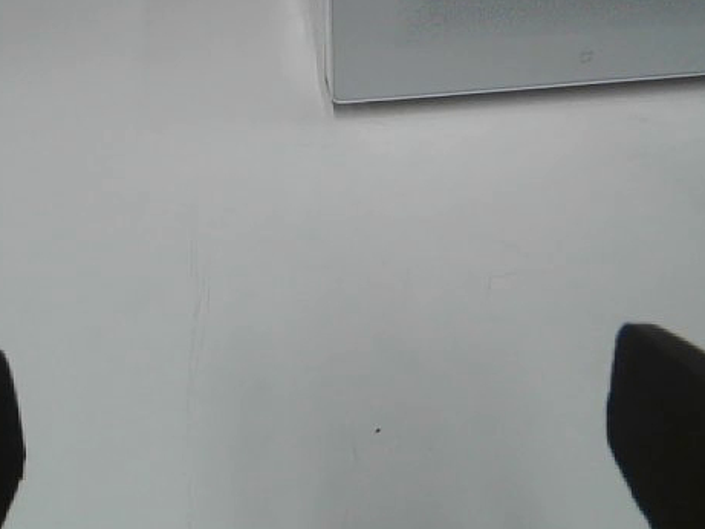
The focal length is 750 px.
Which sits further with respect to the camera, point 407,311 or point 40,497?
point 407,311

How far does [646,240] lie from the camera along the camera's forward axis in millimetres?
460

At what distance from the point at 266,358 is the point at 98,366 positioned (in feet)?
0.299

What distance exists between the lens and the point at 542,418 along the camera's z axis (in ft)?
1.288

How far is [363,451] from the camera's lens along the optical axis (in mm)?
382

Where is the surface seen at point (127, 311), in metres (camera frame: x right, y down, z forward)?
(-0.129, 0.027, 0.431)

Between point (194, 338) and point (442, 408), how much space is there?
140 mm

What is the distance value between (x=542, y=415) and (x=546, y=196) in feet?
0.492

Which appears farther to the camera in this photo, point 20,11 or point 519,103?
point 20,11

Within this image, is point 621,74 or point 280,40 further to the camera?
point 280,40

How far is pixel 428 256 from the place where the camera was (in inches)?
17.89

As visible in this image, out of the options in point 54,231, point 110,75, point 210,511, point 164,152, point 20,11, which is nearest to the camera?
point 210,511

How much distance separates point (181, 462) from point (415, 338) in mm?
138

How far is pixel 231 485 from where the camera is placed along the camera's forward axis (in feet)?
1.220

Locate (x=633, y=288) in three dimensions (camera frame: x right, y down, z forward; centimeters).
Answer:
(15.9, 1.3, 44.0)

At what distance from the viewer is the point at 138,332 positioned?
0.423 metres

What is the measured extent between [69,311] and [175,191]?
10.3 cm

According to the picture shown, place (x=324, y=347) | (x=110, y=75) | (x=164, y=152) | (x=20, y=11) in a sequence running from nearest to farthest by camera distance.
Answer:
(x=324, y=347) → (x=164, y=152) → (x=110, y=75) → (x=20, y=11)

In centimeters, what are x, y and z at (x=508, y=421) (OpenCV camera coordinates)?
(7.8, 7.8, 39.2)

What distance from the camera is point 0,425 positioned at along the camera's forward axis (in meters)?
0.114

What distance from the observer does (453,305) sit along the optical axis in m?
0.434

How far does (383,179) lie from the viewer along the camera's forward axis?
0.492m

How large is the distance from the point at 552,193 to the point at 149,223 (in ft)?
0.840
